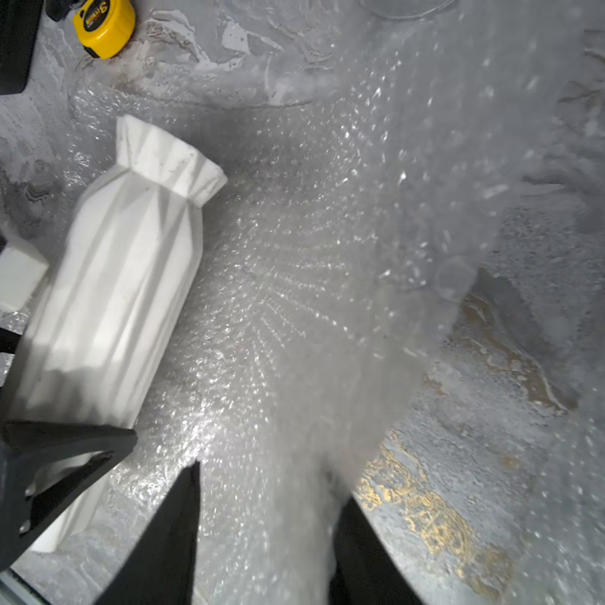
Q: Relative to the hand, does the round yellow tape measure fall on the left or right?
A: left
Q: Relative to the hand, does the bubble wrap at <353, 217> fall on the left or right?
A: right
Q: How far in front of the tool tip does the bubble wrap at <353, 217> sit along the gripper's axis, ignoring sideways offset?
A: about 17.0 centimetres
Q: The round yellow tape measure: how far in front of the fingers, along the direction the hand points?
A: about 32.1 centimetres
